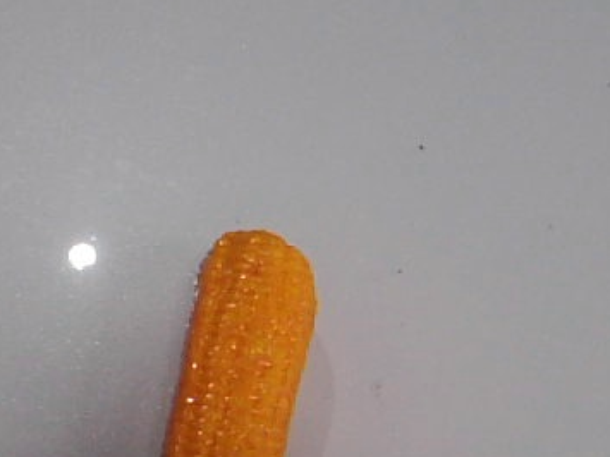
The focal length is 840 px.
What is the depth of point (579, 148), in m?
0.372
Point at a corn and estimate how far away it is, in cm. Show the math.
Pixel: (251, 325)
Edge pixels: (174, 407), (288, 431)
Size in the image = √((288 - 174)² + (431 - 407)²) = 116 px
True size ≈ 4.0 cm
Depth = focal length × true size / size in the image = 840 × 4.0 / 116 = 29.0 cm
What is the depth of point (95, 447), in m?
0.321
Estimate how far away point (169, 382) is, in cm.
33.2
